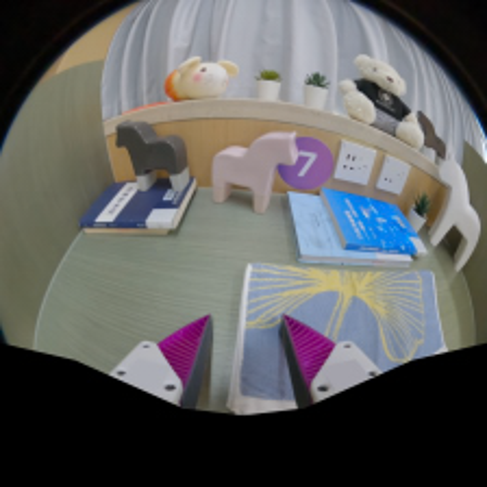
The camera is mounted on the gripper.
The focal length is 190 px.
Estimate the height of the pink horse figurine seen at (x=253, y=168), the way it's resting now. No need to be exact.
14 centimetres
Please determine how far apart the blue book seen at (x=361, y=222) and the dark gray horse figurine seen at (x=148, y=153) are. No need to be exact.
40 centimetres
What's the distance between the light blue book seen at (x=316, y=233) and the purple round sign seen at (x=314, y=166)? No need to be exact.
15 centimetres
